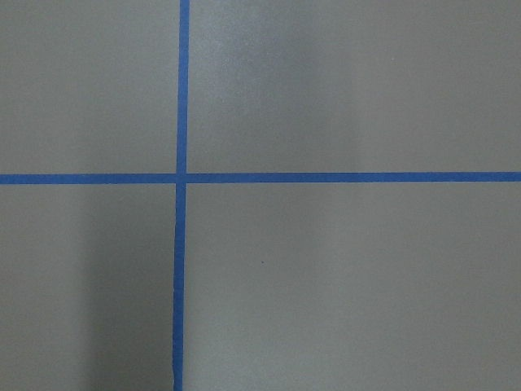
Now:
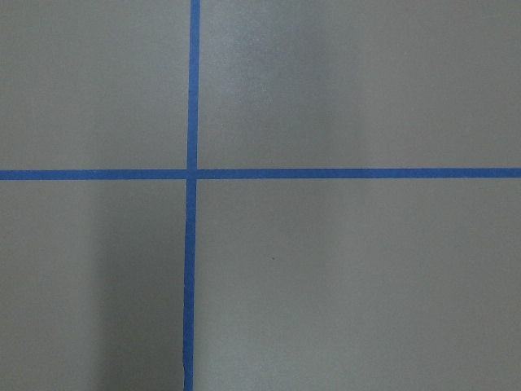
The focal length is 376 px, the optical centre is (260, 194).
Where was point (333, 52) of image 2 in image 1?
[321, 57]
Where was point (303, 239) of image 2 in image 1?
[292, 242]
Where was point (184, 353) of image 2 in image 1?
[173, 357]
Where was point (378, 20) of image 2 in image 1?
[366, 26]
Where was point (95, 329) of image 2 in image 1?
[84, 334]
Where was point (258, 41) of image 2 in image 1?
[247, 45]
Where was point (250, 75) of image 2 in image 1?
[239, 79]
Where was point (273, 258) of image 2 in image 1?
[262, 262]
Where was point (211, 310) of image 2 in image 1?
[200, 314]
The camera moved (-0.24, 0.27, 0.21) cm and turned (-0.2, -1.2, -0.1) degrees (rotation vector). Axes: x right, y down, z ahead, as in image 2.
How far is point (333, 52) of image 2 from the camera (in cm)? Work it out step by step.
Same point in image 1: (321, 57)
Lens distortion: small
Corrected for the turn = (321, 57) rotated by (0.2, 1.2, 0.1) degrees = (329, 55)
Shift in x = 329 − 333 = -4 px, too small to triangulate
Depth by eye ≈ 38.7 cm
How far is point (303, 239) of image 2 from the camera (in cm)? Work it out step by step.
Same point in image 1: (292, 242)
Lens distortion: small
Corrected for the turn = (292, 242) rotated by (0.2, 1.2, 0.1) degrees = (300, 241)
Shift in x = 300 − 303 = -3 px, too small to triangulate
Depth by eye ≈ 36.7 cm
